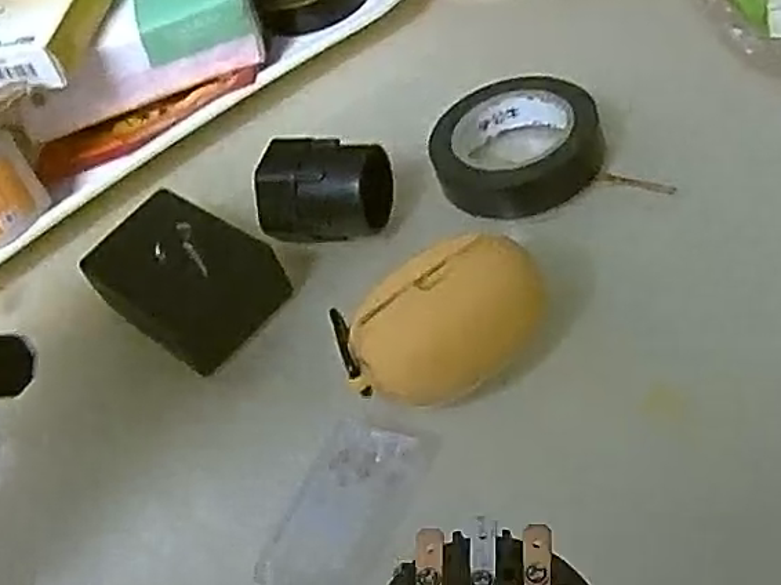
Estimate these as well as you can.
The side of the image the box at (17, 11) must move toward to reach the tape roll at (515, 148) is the right.
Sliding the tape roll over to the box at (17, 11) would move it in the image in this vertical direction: up.
